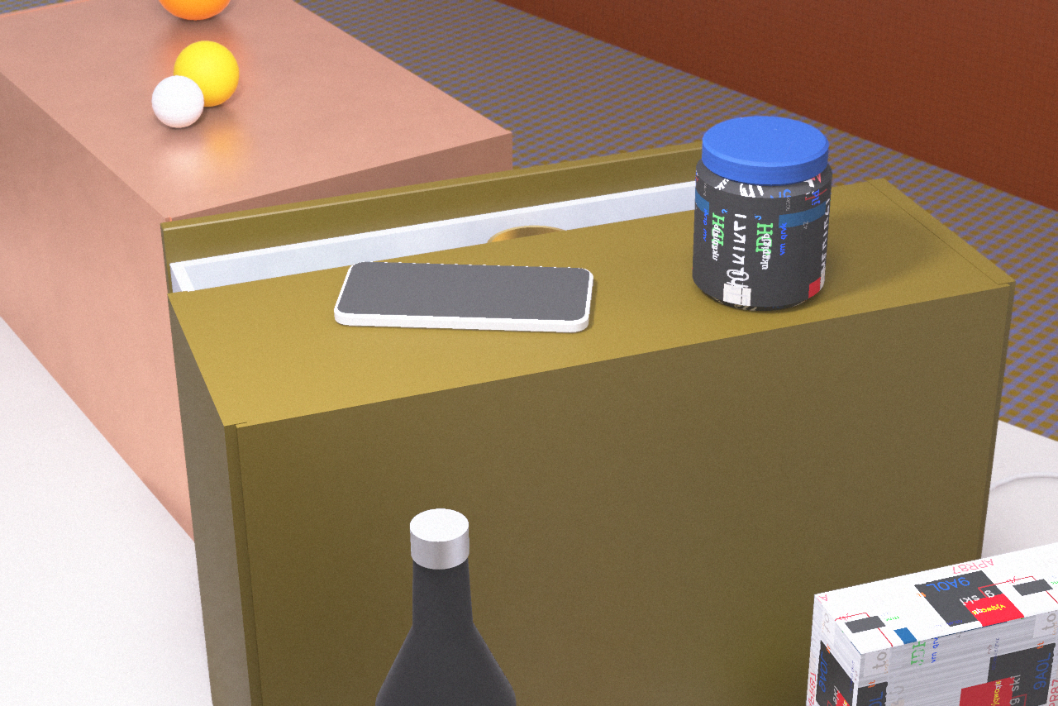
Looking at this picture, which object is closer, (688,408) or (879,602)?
(879,602)

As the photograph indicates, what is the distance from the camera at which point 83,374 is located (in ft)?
5.436

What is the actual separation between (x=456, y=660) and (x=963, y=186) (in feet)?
11.652

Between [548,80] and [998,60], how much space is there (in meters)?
1.216

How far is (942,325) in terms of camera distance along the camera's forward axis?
1189mm

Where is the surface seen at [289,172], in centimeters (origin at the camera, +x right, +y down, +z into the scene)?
(-17.6, -13.3, 143.9)

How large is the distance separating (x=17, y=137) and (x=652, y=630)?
74.3 cm

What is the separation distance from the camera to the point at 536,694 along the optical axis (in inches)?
47.77

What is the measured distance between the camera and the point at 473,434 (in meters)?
1.108

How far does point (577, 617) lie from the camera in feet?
3.924

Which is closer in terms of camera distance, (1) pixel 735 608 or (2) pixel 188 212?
(1) pixel 735 608

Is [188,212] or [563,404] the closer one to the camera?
[563,404]

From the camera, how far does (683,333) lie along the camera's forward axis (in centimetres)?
114.2

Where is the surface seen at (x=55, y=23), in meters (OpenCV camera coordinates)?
(-0.420, -0.292, 1.731)

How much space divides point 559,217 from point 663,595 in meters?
0.317

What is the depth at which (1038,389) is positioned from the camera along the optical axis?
3.581 metres

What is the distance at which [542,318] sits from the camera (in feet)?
3.749
